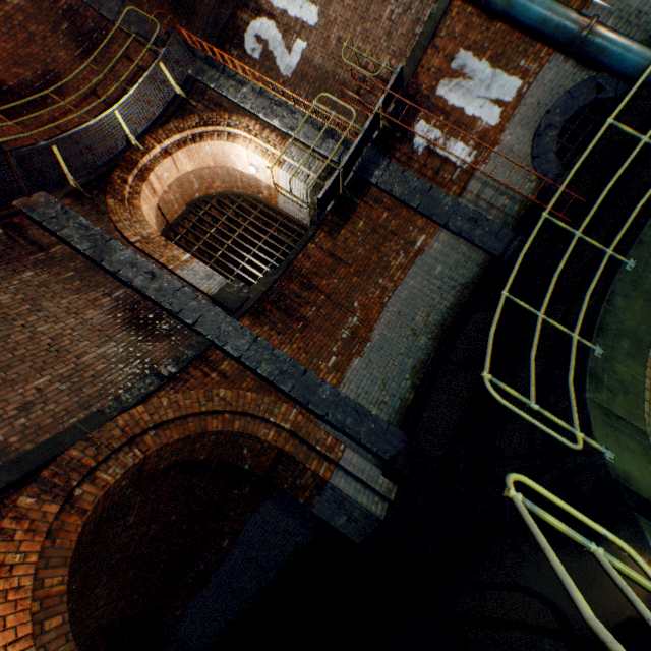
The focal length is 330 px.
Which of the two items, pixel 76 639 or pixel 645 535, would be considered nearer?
pixel 645 535

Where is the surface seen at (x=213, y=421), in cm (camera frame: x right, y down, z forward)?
(-187, 160, 541)

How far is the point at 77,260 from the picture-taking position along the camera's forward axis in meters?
6.58

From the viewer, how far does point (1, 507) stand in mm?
3428

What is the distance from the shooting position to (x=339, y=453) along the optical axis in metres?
5.73

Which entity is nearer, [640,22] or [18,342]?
[18,342]

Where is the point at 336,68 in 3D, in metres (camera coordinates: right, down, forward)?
(0.26, -6.37, 8.07)

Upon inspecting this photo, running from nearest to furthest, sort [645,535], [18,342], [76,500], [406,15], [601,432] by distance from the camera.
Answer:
[645,535] → [601,432] → [76,500] → [18,342] → [406,15]

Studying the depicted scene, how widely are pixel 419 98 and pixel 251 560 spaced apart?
12134mm

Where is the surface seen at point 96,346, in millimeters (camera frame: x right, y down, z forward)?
(-3892, 354, 5523)

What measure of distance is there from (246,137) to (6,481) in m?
8.39

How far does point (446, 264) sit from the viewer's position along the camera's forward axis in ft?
26.0

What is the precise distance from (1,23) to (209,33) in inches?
191

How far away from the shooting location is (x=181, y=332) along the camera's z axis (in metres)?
6.34

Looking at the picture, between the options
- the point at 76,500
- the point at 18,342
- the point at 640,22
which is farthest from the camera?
the point at 640,22

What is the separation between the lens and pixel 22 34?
26.5 ft

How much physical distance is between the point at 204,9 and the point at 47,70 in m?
4.30

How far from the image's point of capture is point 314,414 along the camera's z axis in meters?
6.09

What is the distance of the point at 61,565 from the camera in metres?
3.31

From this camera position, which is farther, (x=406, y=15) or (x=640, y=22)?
(x=406, y=15)

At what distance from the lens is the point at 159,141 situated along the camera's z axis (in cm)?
835

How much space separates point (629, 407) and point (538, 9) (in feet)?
24.3

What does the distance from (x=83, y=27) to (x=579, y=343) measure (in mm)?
13104
